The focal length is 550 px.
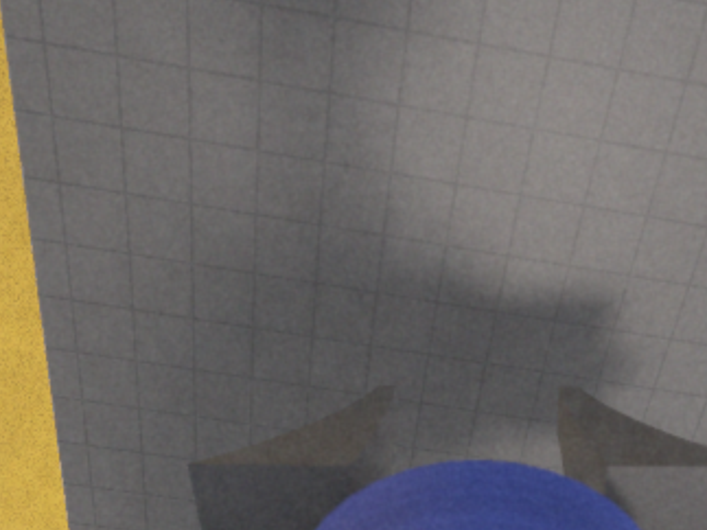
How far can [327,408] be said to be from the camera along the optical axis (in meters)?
0.177

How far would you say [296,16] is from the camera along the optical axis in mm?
138

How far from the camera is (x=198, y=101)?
15.1 cm

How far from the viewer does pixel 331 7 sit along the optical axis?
0.135 metres

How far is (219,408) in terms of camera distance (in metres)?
0.185
